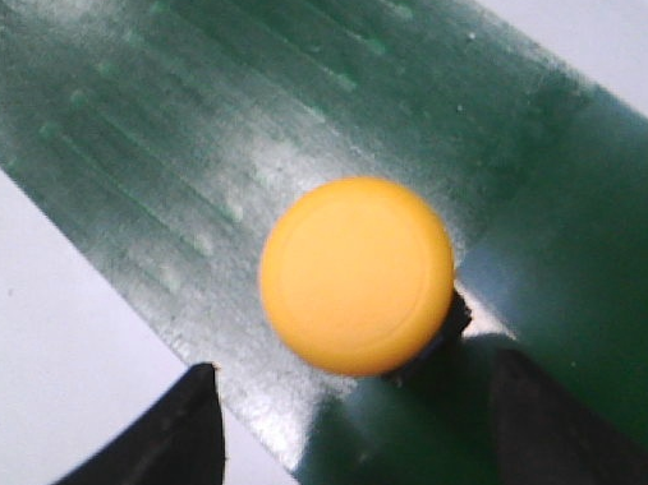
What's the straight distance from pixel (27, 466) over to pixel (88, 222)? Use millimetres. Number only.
133

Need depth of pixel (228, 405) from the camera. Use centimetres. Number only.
19.6

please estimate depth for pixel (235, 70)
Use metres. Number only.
0.218

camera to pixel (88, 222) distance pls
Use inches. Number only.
8.6

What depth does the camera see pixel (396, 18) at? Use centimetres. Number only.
20.8

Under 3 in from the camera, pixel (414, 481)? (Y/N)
N

